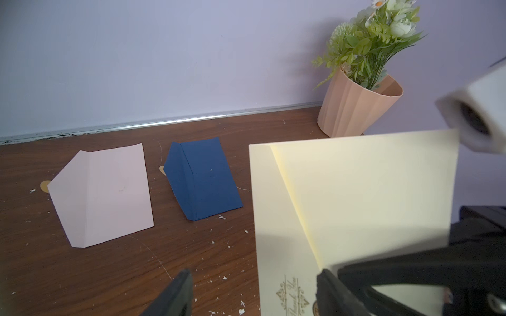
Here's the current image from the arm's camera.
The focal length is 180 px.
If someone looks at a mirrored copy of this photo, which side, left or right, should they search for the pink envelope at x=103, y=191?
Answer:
right
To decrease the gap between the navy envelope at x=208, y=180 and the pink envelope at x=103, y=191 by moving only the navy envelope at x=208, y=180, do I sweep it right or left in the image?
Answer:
left
